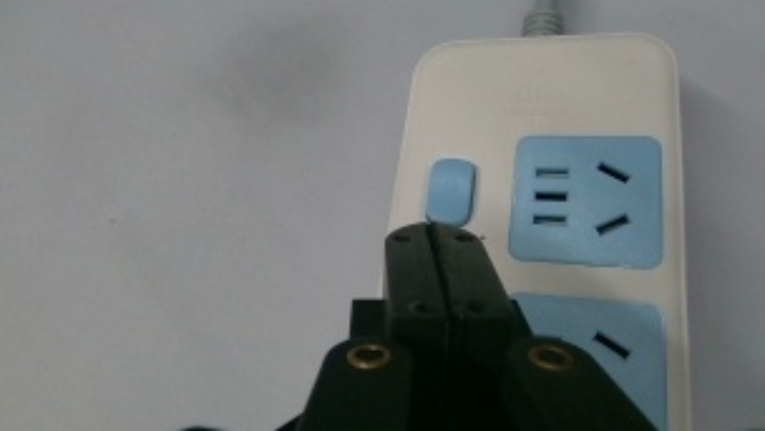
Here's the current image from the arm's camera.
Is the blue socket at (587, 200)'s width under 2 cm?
Nope.
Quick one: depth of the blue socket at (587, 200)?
5.2 in from the camera.
